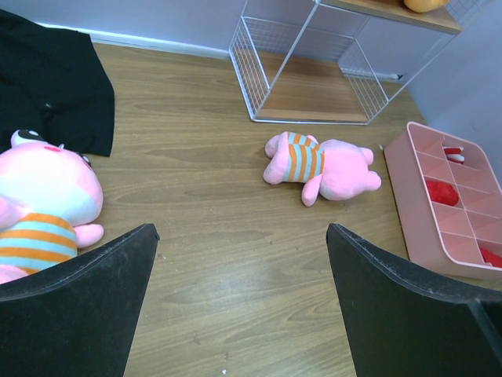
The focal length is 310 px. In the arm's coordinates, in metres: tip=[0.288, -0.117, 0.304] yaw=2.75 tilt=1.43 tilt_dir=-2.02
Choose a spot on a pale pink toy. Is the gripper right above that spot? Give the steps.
Pale pink toy: pixel (332, 166)
Spot straight below the gripper: (163, 320)
Offset right in the picture ≈ 0.230 m
Offset up in the picture ≈ 0.239 m
Picture right, in the arm's axes = (cos(yaw), sin(yaw)) = (cos(2.75), sin(2.75)) = (-0.924, 0.382)
Picture up, in the arm's axes = (-sin(yaw), cos(yaw)) = (-0.382, -0.924)
Move = offset right × picture right + offset up × picture up = 0.230 × (-0.924, 0.382) + 0.239 × (-0.382, -0.924) = (-0.304, -0.133) m
Target = tip + move = (0.288, -0.117) + (-0.304, -0.133) = (-0.016, -0.250) m
Length of the move = √((-0.304)² + (-0.133)²) = 0.332 m
Lined up (within 0.02 m)? 0.332 ≥ 0.02, so no
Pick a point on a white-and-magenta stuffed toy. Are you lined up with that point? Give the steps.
White-and-magenta stuffed toy: pixel (51, 192)
Spot straight below the gripper: (163, 320)
Offset right in the picture ≈ -0.142 m
Offset up in the picture ≈ 0.106 m
Picture right, in the arm's axes = (cos(yaw), sin(yaw)) = (cos(2.75), sin(2.75)) = (-0.924, 0.382)
Picture up, in the arm's axes = (-sin(yaw), cos(yaw)) = (-0.382, -0.924)
Move = offset right × picture right + offset up × picture up = -0.142 × (-0.924, 0.382) + 0.106 × (-0.382, -0.924) = (0.091, -0.152) m
Target = tip + move = (0.288, -0.117) + (0.091, -0.152) = (0.379, -0.269) m
Length of the move = √(0.091² + (-0.152)²) = 0.177 m
Lined up (within 0.02 m)? 0.177 ≥ 0.02, so no
